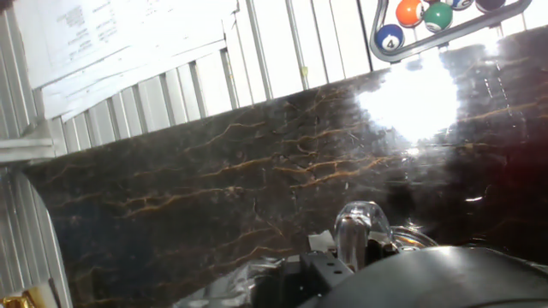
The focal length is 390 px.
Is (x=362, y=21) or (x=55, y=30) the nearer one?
(x=362, y=21)

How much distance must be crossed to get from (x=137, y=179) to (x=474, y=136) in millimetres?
400

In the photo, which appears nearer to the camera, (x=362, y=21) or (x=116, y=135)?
(x=362, y=21)

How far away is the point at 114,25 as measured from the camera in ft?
1.64

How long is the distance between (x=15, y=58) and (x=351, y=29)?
0.49 metres

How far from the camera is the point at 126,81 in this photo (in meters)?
0.50

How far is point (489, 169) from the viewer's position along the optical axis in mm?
360

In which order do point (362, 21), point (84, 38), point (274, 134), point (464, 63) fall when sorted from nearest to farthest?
point (464, 63) → point (362, 21) → point (274, 134) → point (84, 38)

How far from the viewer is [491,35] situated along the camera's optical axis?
0.35 meters

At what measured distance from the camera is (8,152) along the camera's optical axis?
51.3 cm

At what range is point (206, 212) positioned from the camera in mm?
476

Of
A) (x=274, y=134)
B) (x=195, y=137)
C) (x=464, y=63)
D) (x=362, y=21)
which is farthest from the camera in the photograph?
(x=195, y=137)

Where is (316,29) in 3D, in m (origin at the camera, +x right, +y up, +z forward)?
(0.039, 0.135, 0.412)

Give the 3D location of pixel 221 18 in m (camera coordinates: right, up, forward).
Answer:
(-0.067, 0.159, 0.446)

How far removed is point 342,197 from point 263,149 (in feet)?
0.34

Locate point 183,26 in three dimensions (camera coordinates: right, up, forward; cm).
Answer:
(-11.5, 15.6, 46.5)

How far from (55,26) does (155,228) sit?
312 mm

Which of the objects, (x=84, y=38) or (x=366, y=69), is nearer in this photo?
(x=366, y=69)

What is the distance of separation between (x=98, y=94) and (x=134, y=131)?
0.239ft

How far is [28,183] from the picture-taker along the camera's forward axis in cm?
58.7

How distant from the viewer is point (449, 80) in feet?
1.20

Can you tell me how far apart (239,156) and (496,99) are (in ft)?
0.88

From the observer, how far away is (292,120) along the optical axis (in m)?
0.43
